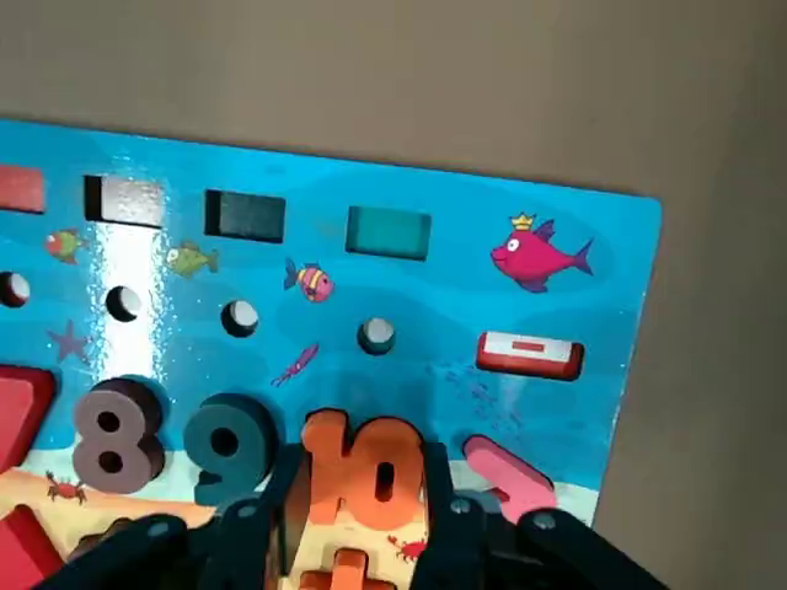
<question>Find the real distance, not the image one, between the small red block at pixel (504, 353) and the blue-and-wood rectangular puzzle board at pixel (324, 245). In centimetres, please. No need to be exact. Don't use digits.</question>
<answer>seven centimetres</answer>
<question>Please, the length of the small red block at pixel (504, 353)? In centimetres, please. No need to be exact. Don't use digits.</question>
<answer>three centimetres</answer>
